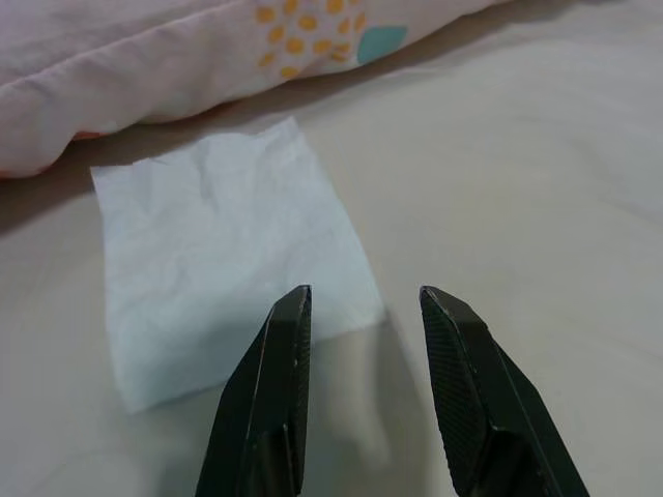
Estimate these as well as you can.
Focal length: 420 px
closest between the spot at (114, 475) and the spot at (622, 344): The spot at (114, 475).
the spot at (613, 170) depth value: 207 mm.
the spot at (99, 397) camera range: 137 mm.
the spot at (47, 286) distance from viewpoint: 160 mm.
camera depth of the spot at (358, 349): 146 mm.
